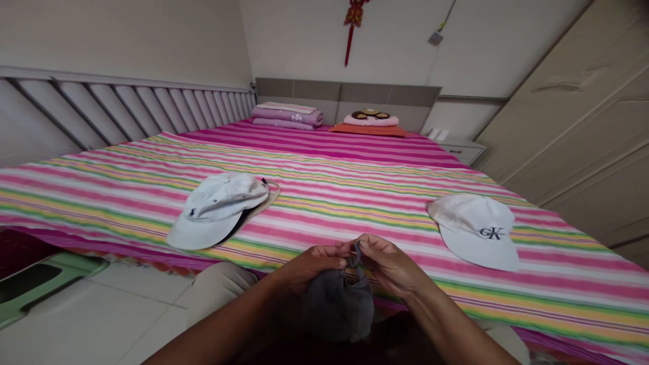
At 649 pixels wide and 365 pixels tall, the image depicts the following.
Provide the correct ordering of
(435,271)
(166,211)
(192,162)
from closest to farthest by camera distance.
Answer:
1. (435,271)
2. (166,211)
3. (192,162)

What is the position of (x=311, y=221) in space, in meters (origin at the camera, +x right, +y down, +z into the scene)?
(-0.018, 0.145, 0.468)

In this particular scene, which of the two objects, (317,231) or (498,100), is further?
(498,100)

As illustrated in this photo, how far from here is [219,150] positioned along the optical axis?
37.10 inches

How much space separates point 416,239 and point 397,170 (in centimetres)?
50.1

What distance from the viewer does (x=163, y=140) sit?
1.00 m

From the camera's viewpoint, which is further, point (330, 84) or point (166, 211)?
point (330, 84)

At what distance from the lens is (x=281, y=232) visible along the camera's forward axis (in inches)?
16.69

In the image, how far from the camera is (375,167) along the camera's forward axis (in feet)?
2.76

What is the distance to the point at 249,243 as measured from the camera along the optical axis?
405 millimetres

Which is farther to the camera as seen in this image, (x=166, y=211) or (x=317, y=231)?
(x=166, y=211)

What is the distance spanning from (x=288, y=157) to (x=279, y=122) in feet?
3.30

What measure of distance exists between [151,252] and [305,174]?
0.64 meters

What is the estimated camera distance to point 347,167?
818mm

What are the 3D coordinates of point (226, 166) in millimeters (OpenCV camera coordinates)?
(-418, -106, 732)

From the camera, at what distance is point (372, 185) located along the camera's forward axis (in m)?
0.66

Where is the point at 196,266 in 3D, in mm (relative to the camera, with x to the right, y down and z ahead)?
(-410, 371, 540)

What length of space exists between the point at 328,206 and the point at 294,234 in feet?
0.57

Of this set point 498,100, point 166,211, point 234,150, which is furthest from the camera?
point 498,100

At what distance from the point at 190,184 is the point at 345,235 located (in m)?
0.60

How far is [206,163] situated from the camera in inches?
29.56

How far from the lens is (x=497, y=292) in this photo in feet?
1.10

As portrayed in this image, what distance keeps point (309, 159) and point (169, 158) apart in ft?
2.26
